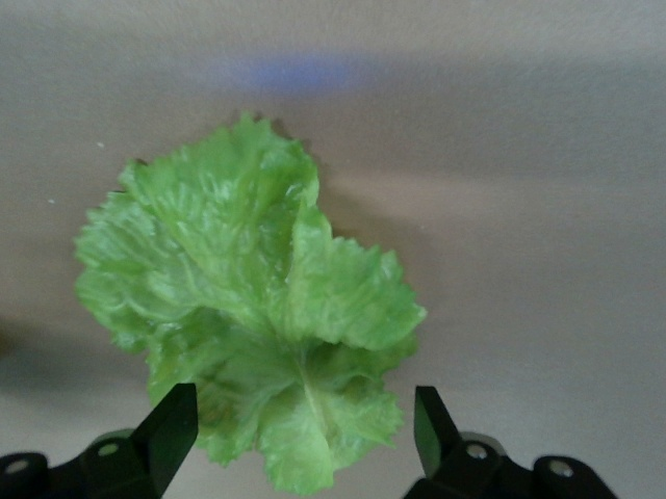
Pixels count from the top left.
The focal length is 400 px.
Query: Looking at this photo, what's the depth of point <103, 280>?
Result: Approximately 14.5 centimeters
Query: What is the depth separation between point <544, 38> and point <325, 345>, the farther of the two?
Result: Approximately 3.4 centimeters
Query: How far is point <482, 164> from me, looking through this camera?
Result: Approximately 13.5 centimeters
Query: In terms of distance from the camera, does point <56, 281> exceed point <458, 146>?
Result: Yes
